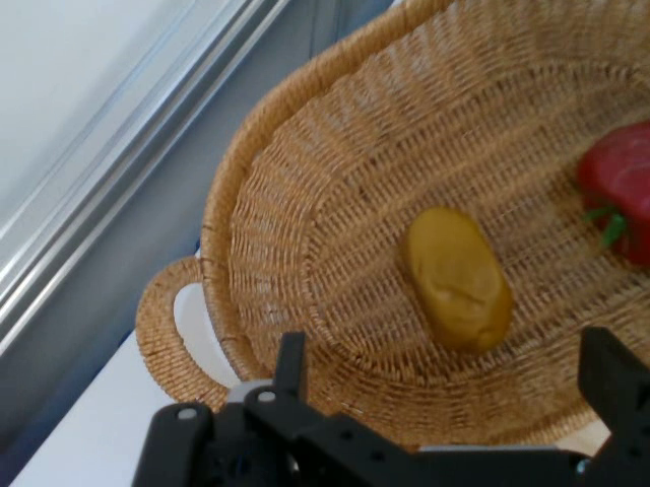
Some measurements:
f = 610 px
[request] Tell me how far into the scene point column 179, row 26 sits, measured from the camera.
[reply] 0.574 m
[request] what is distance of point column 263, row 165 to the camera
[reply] 0.422 m
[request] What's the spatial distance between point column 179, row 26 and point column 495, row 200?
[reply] 0.344 m
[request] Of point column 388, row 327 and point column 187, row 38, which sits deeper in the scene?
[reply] Point column 187, row 38
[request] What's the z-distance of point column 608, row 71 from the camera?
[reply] 0.414 m
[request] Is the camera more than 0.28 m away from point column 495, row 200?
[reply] Yes
